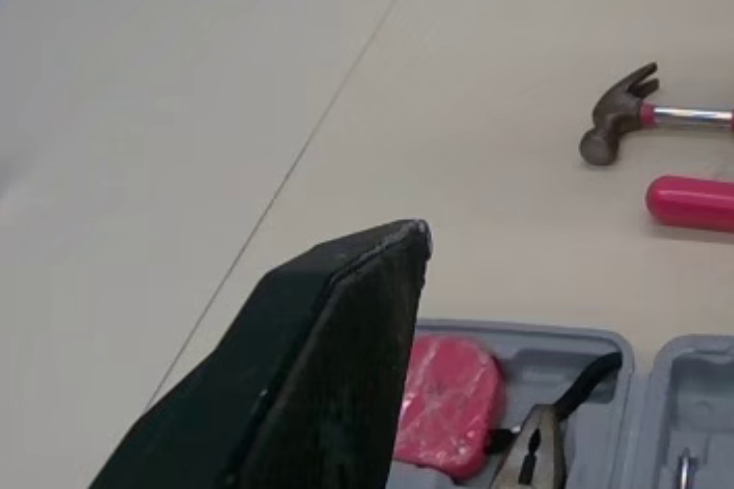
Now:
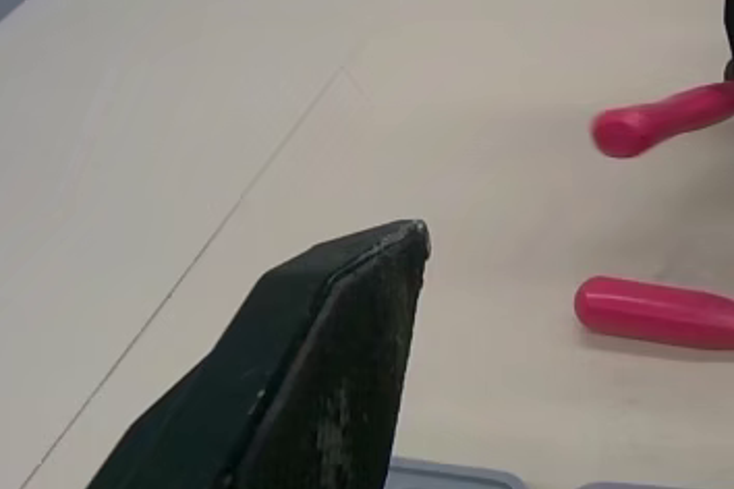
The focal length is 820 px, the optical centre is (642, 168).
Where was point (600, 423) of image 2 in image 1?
[678, 295]
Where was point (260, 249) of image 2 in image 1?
[348, 162]
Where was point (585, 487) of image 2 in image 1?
[678, 339]
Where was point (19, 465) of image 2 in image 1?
[168, 343]
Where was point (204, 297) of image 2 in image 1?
[304, 204]
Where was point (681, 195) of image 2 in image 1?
[729, 109]
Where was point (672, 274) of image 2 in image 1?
[727, 175]
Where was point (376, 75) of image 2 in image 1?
[430, 8]
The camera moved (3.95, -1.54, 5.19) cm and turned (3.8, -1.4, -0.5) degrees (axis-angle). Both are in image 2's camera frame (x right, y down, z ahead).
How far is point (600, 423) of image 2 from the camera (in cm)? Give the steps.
In image 1: (678, 295)
Lens distortion: small
Corrected for the turn = (678, 295) rotated by (-3.8, 1.4, 0.5) degrees = (697, 352)
Shift in x = 697 − 600 = 97 px
Pixels from centre = 697 − 642 = 55 px
Depth = (focal length × move right − pixels from centre × move ahead) / shift = (820 × 3.95 − 55 × 5.19) / 97 = (3239 − 285.45) / 97 = 2953.55 / 97 = 30.4 cm
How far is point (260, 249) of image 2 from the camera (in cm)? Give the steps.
In image 1: (348, 162)
Lens distortion: small
Corrected for the turn = (348, 162) rotated by (-3.8, 1.4, 0.5) degrees = (370, 214)
Shift in x = 370 − 260 = 110 px
Pixels from centre = 370 − 642 = -272 px
Depth = (focal length × move right − pixels from centre × move ahead) / shift = (820 × 3.95 − (-272) × 5.19) / 110 = (3239 − (-1411.68)) / 110 = 4650.68 / 110 = 42.3 cm
